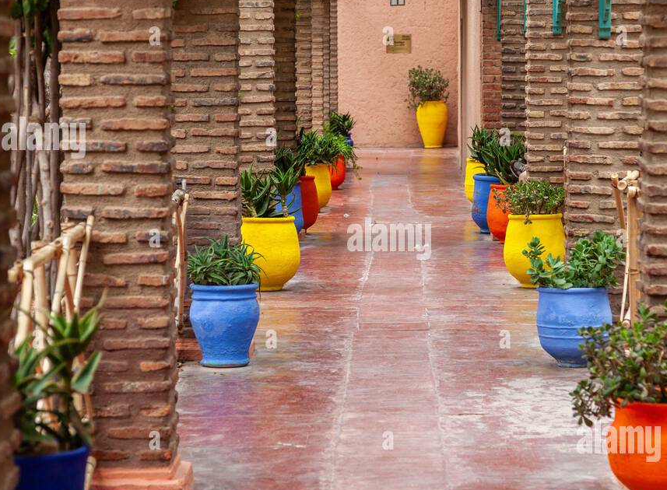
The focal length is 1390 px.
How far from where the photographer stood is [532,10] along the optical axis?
41.2 feet

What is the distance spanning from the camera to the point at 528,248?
35.2ft

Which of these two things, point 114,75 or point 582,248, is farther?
point 582,248

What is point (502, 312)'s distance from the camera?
10.7m

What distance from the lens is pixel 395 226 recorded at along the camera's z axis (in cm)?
1591

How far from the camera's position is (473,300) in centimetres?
1117

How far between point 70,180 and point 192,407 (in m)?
2.05

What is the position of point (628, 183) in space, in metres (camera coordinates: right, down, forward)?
(1.67, -0.35, 7.84)

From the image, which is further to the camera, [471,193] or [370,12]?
[370,12]

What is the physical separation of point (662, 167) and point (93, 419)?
108 inches

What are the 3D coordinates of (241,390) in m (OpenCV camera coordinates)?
(-0.54, 0.85, 8.14)

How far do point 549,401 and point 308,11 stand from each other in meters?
14.1

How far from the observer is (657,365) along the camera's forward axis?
564 cm

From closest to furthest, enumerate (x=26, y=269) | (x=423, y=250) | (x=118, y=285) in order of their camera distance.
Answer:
1. (x=26, y=269)
2. (x=118, y=285)
3. (x=423, y=250)

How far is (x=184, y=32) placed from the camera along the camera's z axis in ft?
29.2

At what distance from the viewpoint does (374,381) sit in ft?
27.3

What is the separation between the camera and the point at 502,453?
21.9ft

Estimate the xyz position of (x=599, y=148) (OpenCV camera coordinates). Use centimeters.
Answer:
(184, -67, 954)

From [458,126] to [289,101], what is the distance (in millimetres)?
12927

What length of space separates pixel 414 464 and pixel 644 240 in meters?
1.49

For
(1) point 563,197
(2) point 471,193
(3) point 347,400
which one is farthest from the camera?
(2) point 471,193

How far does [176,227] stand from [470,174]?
991cm
